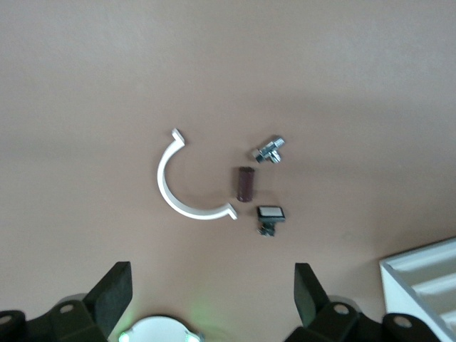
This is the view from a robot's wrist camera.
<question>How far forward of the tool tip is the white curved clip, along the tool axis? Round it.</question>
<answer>36 cm</answer>
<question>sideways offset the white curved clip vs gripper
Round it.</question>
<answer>5 cm to the left</answer>
